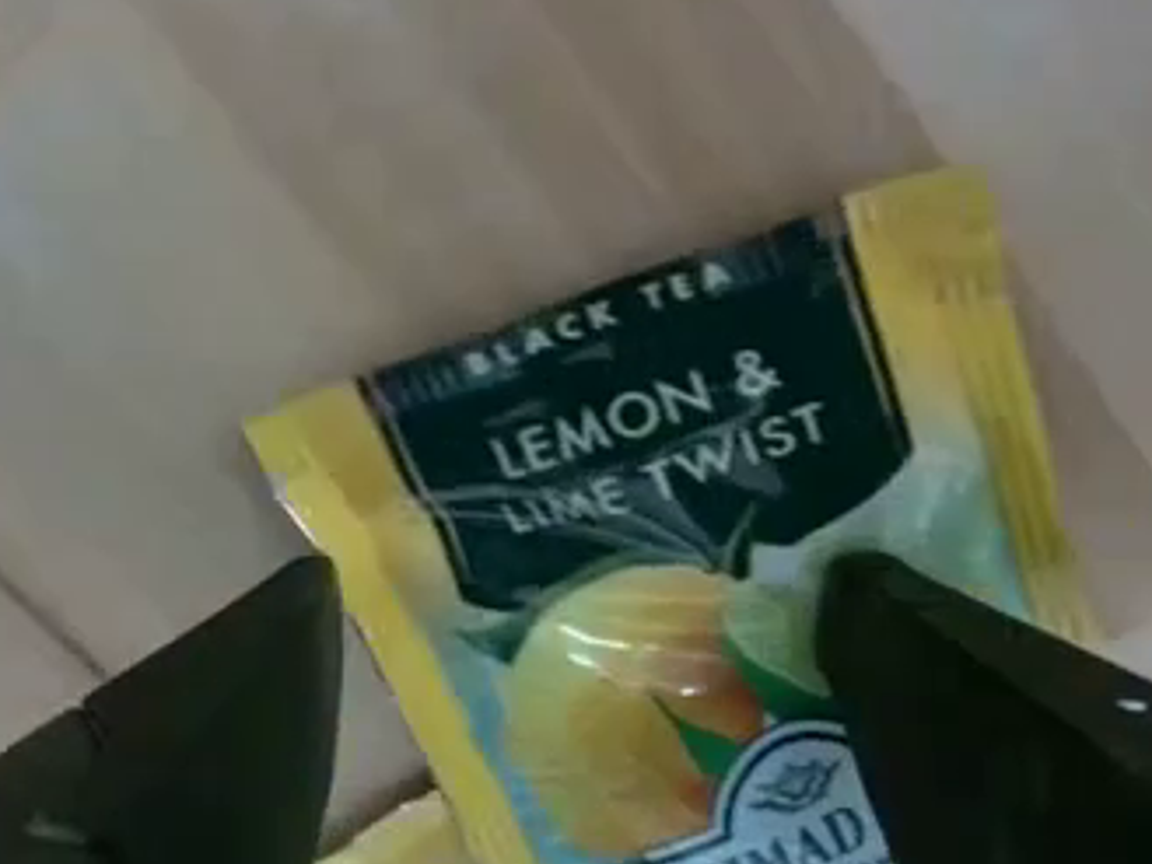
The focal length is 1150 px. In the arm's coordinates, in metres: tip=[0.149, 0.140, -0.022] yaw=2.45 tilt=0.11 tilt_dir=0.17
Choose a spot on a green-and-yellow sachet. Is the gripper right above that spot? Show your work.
Green-and-yellow sachet: pixel (705, 659)
Where the gripper would land: (618, 619)
Gap right in the picture ~ 0.008 m
Gap up in the picture ~ -0.001 m
Picture right, in the arm's axes = (cos(yaw), sin(yaw)) = (cos(2.45), sin(2.45)) = (-0.770, 0.638)
Picture up, in the arm's axes = (-sin(yaw), cos(yaw)) = (-0.638, -0.770)
Move = gap right * picture right + gap up * picture up = 0.008 * (-0.770, 0.638) + (-0.001) * (-0.638, -0.770) = (-0.006, 0.006) m
New position = tip + move = (0.149, 0.140) + (-0.006, 0.006) = (0.143, 0.146) m
Distance to move = sqrt((-0.006)**2 + 0.006**2) = 0.008 m
Lined up (within 0.02 m)? 0.008 < 0.02, so yes
